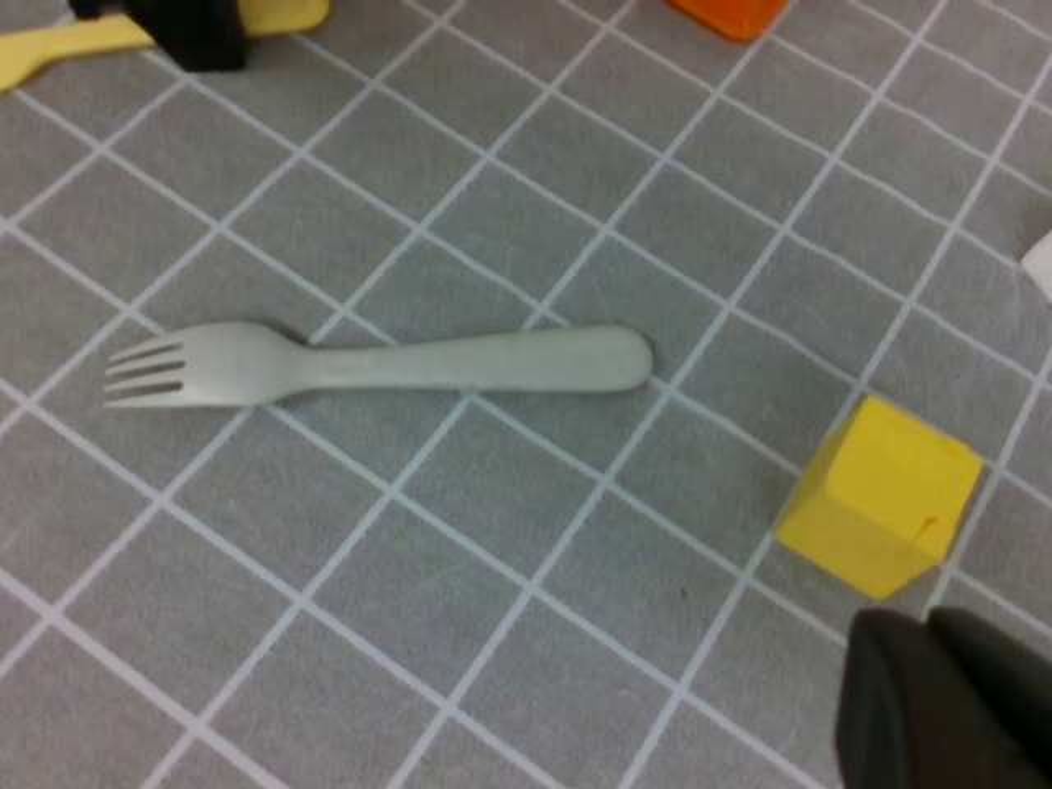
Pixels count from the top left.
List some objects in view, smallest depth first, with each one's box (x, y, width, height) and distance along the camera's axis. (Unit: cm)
- yellow cube: [776, 398, 205, 202]; 25.7 cm
- white object: [105, 322, 548, 86]; 27.4 cm

